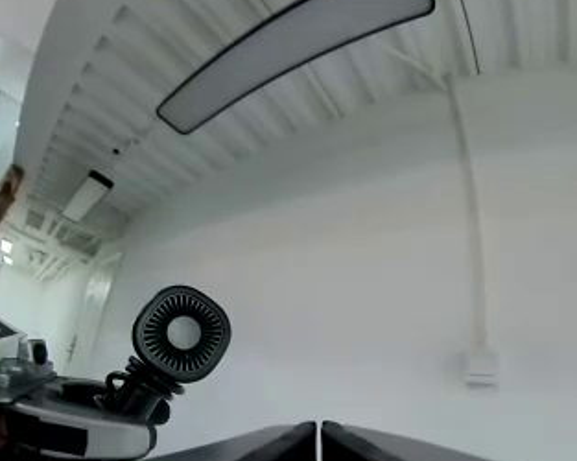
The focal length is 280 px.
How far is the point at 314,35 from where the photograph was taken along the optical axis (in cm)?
89.2

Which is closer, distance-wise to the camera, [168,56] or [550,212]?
[550,212]

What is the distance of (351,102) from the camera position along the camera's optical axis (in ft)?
4.745

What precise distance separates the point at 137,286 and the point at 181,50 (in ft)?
5.920

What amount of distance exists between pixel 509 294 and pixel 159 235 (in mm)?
2501

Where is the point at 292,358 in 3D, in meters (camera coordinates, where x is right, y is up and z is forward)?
(0.007, -0.480, 0.971)

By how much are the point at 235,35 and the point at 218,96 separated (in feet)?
1.204

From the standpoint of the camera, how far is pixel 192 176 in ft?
7.703

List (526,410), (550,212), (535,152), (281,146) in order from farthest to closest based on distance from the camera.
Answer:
1. (281,146)
2. (535,152)
3. (550,212)
4. (526,410)

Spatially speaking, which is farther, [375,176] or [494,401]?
[375,176]

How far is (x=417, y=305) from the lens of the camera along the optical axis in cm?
78.2

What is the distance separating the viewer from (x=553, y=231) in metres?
0.615

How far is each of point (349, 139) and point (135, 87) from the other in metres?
1.361

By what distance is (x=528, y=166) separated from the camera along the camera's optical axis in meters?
0.756

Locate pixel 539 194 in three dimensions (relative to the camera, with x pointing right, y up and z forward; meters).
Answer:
(0.786, 0.151, 0.691)

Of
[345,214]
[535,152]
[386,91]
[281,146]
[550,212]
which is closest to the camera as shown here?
[550,212]

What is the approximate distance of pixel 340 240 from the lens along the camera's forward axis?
3.629 ft

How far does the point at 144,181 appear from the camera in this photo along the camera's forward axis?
256.8 centimetres

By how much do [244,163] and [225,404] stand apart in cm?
153.6

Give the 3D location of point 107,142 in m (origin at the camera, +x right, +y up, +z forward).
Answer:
(-1.489, 0.761, 2.146)

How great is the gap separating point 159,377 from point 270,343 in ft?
3.137

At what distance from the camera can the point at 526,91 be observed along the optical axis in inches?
35.08

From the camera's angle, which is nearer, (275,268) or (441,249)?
(441,249)
